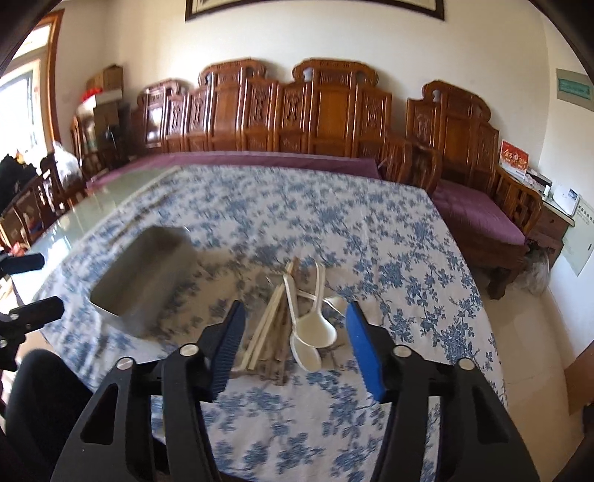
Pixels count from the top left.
Relative to the camera, the chopsticks at (266, 332) sits at a depth of 0.287 m.
Behind pixel (389, 249), at a greater camera distance, sits pixel (107, 221), by 0.071 m.
The z-distance from the camera to pixel (172, 332) is 0.279 m.
